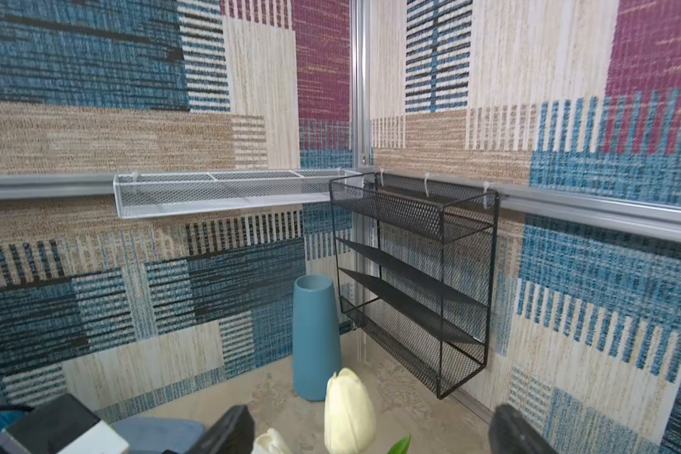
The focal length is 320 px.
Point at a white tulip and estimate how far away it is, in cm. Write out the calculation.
Position in the image: (349, 417)
Edge pixels: (325, 413), (374, 413)
Span in the image = 374 − 325 = 49 px
Actual span ≈ 3.1 cm
Distance = focal length × actual span ÷ span in the image = 320 × 3.1 ÷ 49 = 20.2 cm
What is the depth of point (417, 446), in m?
0.52
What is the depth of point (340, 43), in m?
0.71
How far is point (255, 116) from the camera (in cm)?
64.5
